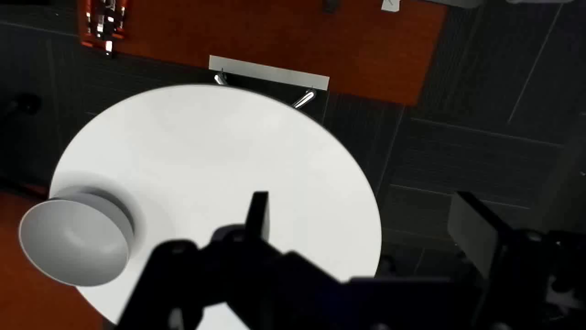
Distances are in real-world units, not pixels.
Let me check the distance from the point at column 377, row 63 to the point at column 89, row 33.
About 99.9 cm.
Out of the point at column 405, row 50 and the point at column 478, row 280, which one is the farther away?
The point at column 478, row 280.
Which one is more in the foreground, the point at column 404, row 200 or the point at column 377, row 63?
The point at column 377, row 63.
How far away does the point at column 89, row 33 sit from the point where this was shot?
About 116.3 cm.
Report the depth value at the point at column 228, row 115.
About 52.3 cm.
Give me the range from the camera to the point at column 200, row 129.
About 53.2 cm.
